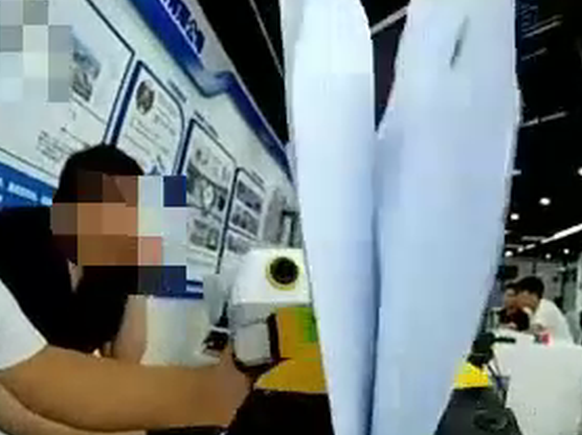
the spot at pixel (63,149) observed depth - 66 in
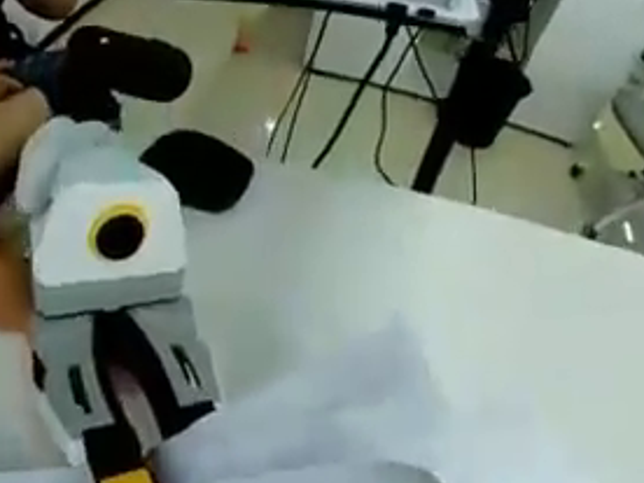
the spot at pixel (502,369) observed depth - 13 in
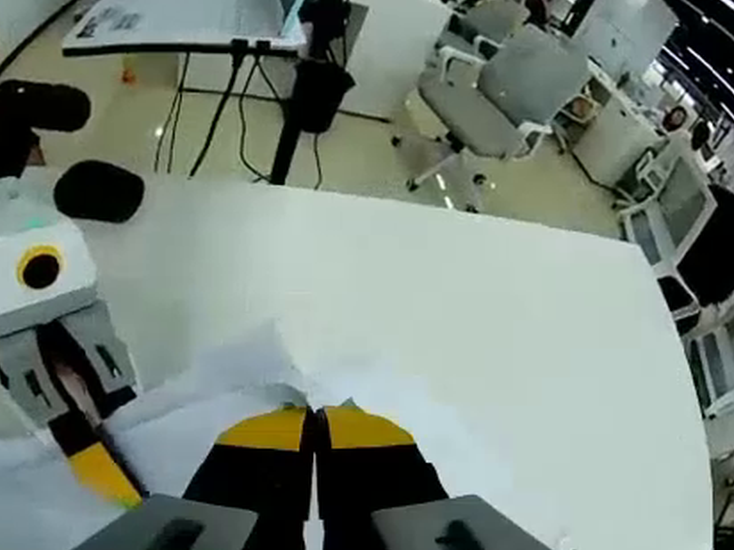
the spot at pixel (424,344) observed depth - 15 in
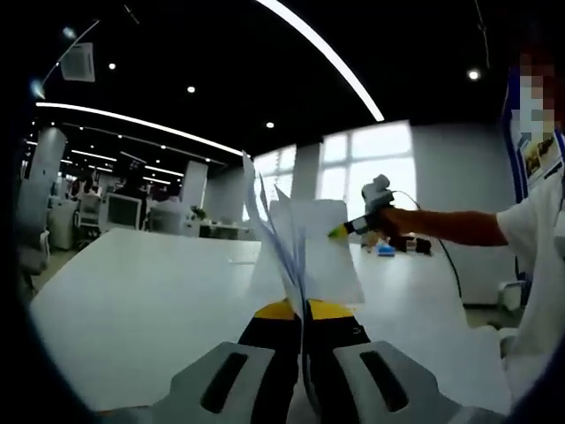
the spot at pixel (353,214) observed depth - 110 in
